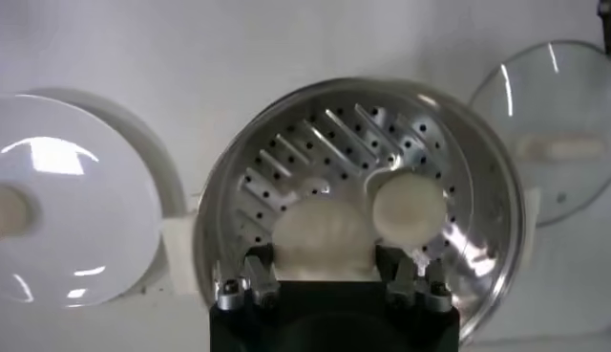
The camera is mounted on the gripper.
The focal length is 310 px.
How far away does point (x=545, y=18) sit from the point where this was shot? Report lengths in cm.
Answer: 44.4 cm.
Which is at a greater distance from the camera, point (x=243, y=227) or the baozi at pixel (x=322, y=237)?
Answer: Point (x=243, y=227).
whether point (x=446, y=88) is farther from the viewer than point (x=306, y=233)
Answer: Yes.
